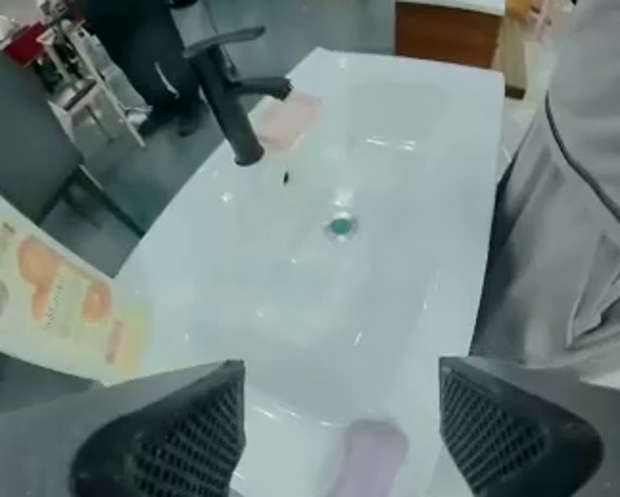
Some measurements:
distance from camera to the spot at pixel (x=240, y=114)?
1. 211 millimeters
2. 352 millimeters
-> 2. 352 millimeters
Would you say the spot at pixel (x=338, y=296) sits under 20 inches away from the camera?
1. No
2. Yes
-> 2. Yes
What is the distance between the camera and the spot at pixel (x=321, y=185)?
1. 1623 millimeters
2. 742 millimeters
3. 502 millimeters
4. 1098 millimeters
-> 3. 502 millimeters
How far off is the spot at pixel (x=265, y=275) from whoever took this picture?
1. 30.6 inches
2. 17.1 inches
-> 2. 17.1 inches
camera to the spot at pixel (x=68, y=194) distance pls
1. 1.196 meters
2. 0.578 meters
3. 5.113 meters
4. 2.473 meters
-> 1. 1.196 meters
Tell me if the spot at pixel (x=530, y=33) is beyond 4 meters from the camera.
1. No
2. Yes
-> 1. No
